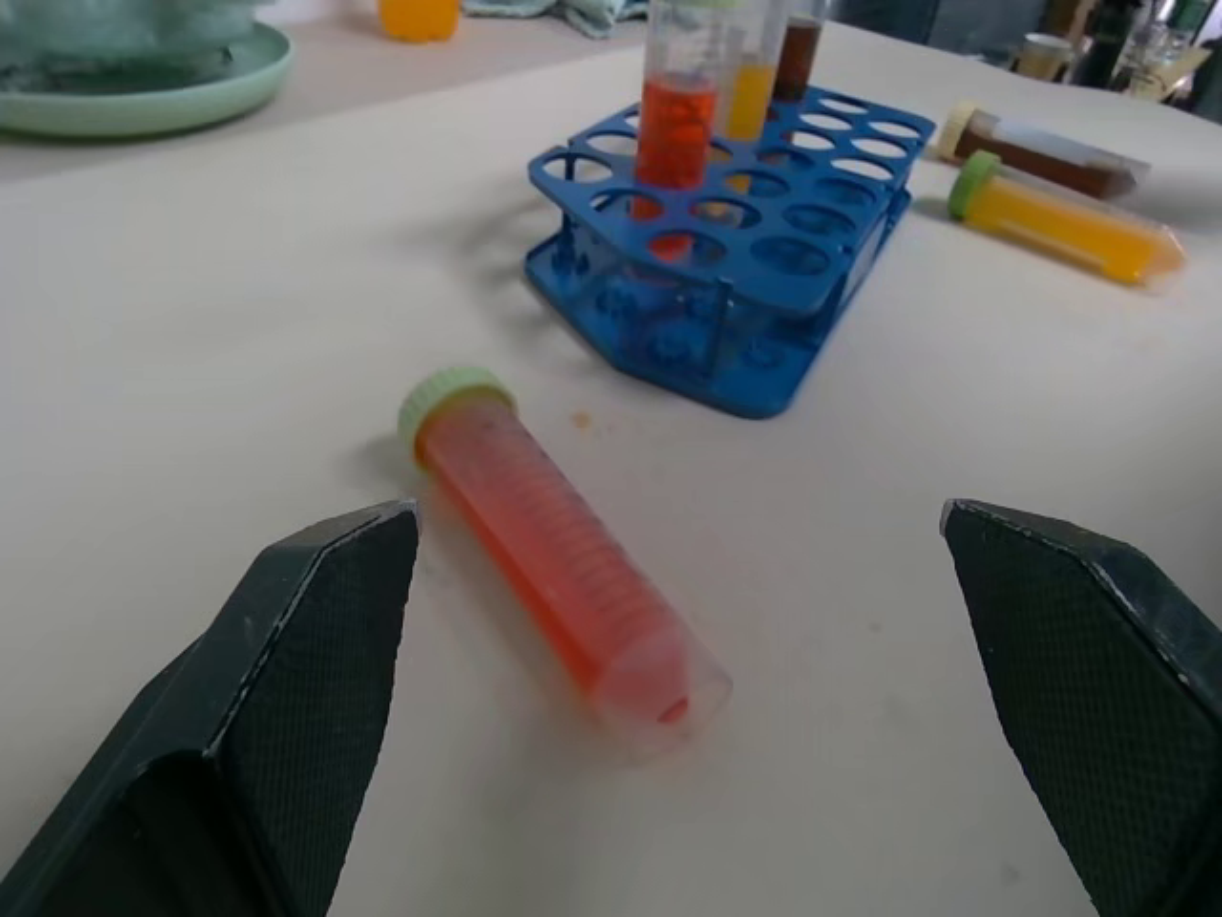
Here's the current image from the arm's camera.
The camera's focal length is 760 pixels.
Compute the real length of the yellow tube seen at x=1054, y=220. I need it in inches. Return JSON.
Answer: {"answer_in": 4.3}
